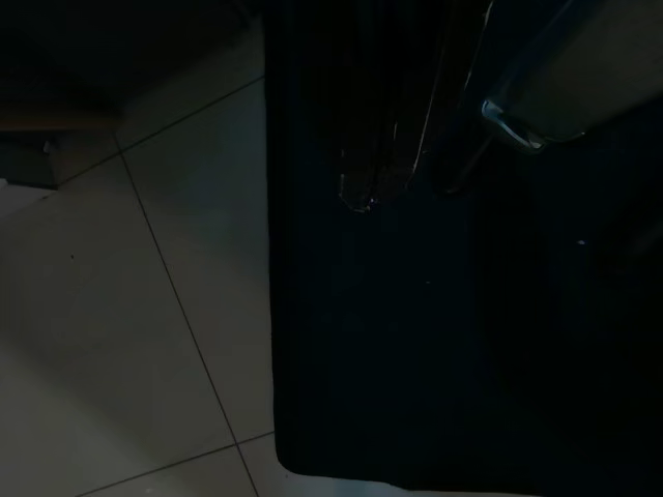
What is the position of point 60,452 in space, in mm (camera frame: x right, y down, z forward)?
(-577, 422, 872)

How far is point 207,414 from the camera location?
804mm

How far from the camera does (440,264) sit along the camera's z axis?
0.696 meters

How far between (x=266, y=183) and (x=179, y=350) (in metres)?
0.369

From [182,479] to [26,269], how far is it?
21.69 inches

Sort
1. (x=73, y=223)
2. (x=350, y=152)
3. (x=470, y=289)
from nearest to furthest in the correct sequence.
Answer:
(x=350, y=152) → (x=470, y=289) → (x=73, y=223)

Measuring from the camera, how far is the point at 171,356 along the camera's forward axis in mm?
818

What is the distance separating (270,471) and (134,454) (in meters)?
0.294

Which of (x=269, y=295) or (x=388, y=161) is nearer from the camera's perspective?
(x=388, y=161)

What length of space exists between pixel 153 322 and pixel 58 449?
362 mm

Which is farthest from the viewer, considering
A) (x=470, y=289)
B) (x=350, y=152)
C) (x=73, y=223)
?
(x=73, y=223)

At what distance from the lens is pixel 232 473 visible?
0.798 meters

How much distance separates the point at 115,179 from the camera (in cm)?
83.5

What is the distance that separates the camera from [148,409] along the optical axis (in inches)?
32.71

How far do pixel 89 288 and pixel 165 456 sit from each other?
0.375 meters

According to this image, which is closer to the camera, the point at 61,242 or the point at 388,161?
the point at 388,161

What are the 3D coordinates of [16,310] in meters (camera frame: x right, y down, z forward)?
(-0.681, 0.120, 0.884)

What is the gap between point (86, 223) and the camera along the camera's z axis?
850 mm

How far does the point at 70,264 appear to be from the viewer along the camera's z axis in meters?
0.858

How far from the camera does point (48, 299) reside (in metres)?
0.870

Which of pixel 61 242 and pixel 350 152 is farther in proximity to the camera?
pixel 61 242

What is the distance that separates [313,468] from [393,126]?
31.74 inches

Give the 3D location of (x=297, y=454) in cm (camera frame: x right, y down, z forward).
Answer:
(-6.5, 37.1, 76.8)
